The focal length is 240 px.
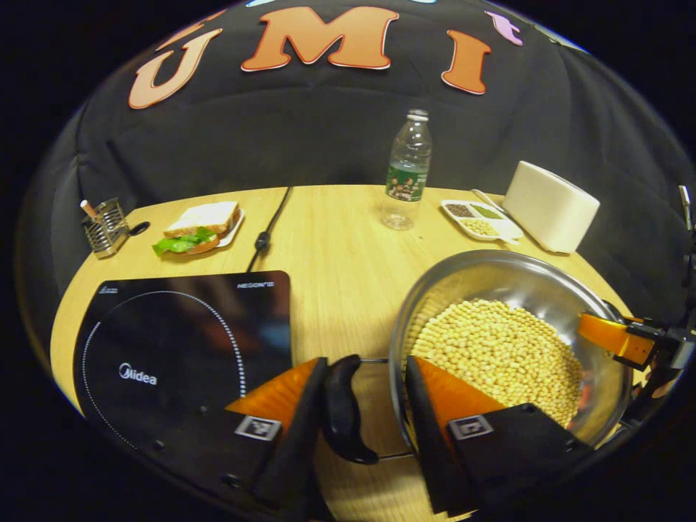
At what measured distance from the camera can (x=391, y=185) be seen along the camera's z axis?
1.127ft

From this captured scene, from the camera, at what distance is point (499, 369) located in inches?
6.01

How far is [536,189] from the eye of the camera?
14.19 inches

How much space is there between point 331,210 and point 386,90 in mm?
392

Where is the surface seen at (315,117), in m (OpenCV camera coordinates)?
(-0.084, -0.391, 0.454)

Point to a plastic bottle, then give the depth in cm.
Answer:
(407, 174), 31.4 cm

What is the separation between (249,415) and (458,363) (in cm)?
16.6

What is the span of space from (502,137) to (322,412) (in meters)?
0.88

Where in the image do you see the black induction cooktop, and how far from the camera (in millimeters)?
(182,348), 125 millimeters

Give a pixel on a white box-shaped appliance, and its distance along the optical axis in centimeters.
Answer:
[548,206], 32.9 centimeters

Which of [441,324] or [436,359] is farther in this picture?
[441,324]

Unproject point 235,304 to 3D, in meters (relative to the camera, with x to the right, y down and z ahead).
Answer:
(-0.090, 0.038, 0.165)

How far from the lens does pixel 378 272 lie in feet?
0.95

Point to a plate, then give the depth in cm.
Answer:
[234, 230], 33.5 cm

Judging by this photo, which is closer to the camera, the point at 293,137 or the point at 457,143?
the point at 293,137

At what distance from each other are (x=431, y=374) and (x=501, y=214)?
49.8cm

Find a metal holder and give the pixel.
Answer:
[106,226]

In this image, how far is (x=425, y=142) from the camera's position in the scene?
0.942 feet

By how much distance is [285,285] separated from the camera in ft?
0.62

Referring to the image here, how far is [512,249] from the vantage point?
356 millimetres

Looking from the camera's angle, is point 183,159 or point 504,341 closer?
point 504,341

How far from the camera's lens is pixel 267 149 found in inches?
19.28

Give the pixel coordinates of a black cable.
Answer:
(269, 225)
